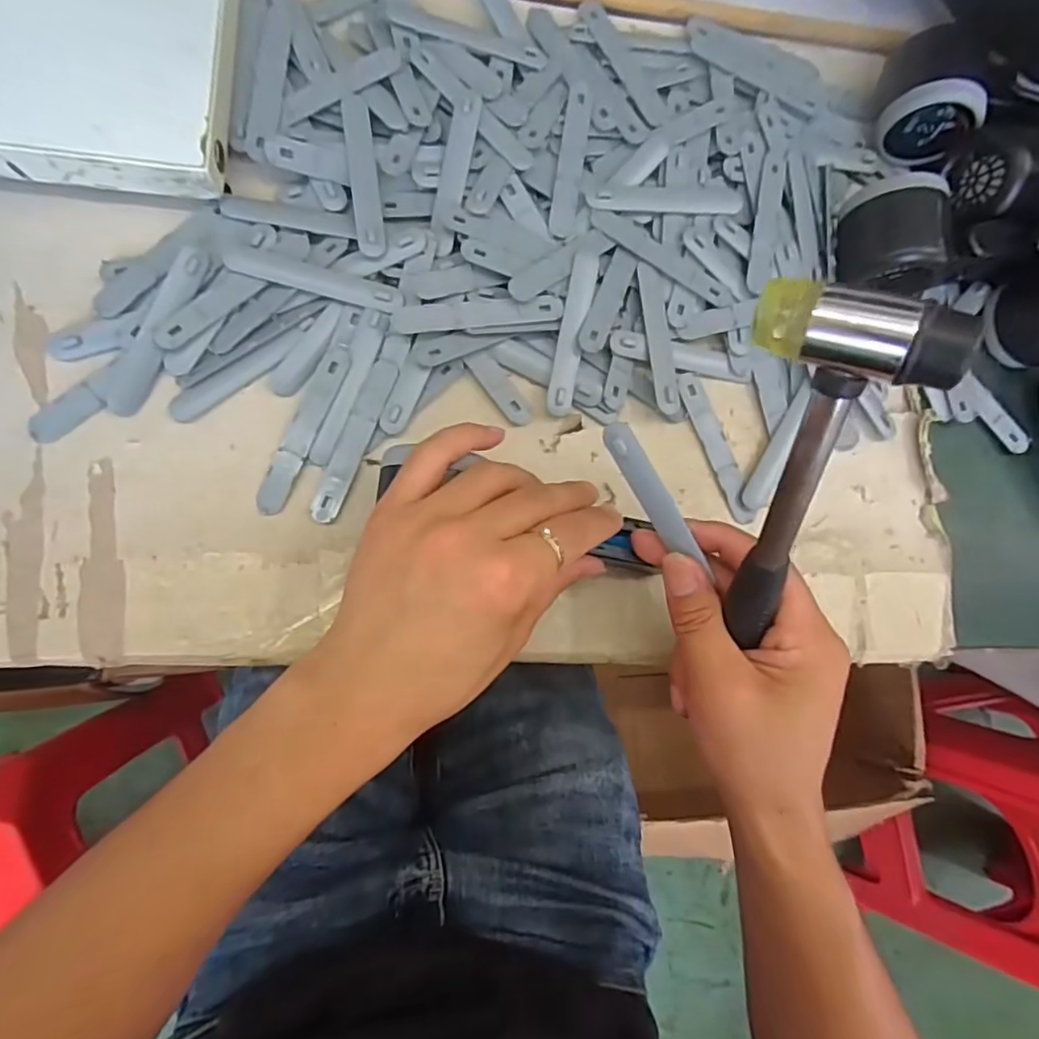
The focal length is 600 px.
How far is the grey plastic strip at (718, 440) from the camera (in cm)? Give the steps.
Opposite edges: (683, 373), (749, 523)
Actual size ≈ 9.9 cm
Apparent size = √((749 − 683)² + (523 − 373)²) = 164 px
Distance = focal length × actual size ÷ apparent size = 600 × 9.9 ÷ 164 = 36.2 cm
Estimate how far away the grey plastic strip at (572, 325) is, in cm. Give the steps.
Opposite edges: (588, 252), (556, 416)
Actual size ≈ 9.6 cm
Apparent size = √((588 − 556)² + (416 − 252)²) = 167 px
Distance = focal length × actual size ÷ apparent size = 600 × 9.6 ÷ 167 = 34.5 cm
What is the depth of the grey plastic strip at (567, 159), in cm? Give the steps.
Opposite edges: (582, 80), (559, 238)
Actual size ≈ 9.5 cm
Apparent size = √((582 − 559)² + (238 − 80)²) = 160 px
Distance = focal length × actual size ÷ apparent size = 600 × 9.5 ÷ 160 = 35.6 cm
